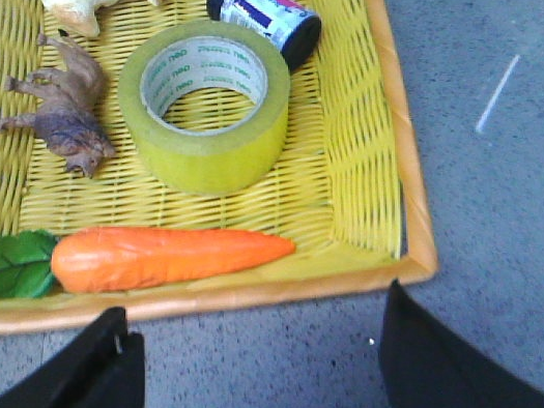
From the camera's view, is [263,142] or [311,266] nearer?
[311,266]

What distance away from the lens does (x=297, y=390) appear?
300mm

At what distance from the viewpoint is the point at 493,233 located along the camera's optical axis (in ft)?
1.13

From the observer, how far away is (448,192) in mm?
357

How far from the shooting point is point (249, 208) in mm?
341

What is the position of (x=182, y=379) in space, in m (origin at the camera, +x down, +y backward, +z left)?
(0.104, -0.302, 0.053)

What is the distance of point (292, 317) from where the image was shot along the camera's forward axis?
12.51 inches

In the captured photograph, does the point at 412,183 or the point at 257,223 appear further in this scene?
the point at 257,223

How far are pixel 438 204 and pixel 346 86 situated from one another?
0.10m

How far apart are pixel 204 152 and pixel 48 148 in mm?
116

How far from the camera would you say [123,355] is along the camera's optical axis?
10.0cm

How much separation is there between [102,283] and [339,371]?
0.481 feet

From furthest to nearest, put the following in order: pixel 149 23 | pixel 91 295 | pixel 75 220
pixel 149 23, pixel 75 220, pixel 91 295

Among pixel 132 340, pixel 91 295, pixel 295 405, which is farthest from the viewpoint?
pixel 295 405

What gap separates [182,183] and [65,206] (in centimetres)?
8.1

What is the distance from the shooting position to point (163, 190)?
0.34 m

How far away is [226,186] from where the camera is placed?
1.092ft

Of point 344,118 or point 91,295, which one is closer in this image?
point 91,295

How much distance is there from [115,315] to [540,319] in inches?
11.58

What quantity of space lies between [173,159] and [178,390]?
0.448 ft

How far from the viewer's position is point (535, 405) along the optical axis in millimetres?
74

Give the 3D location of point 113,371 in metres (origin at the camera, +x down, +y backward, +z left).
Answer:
(0.031, -0.095, 0.030)

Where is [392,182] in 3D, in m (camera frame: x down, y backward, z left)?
(-0.012, -0.298, -0.069)
